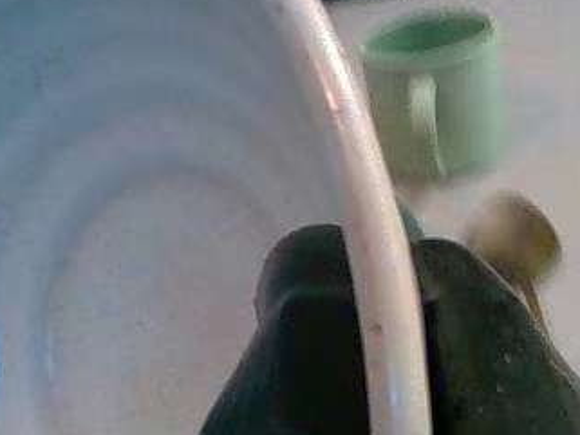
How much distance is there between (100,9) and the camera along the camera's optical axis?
4.60 inches

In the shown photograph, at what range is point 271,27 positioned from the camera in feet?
0.199

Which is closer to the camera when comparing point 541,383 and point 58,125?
point 541,383

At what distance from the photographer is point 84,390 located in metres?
0.142

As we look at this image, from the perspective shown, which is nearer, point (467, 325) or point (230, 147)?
point (467, 325)

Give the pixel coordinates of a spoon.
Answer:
(515, 233)

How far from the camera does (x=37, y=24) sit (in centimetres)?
12.3

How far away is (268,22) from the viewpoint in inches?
2.39

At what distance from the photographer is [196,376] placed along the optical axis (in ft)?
0.426

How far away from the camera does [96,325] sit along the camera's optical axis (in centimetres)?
14.0

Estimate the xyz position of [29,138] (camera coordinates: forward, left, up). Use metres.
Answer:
(0.137, 0.048, 0.015)

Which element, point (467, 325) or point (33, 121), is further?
point (33, 121)

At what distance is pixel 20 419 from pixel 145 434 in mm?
28

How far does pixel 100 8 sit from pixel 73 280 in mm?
53

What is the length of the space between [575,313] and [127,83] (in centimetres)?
27.0

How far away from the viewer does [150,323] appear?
134 mm

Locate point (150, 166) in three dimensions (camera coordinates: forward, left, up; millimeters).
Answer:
(130, 24, 9)

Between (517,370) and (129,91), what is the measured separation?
0.086 meters
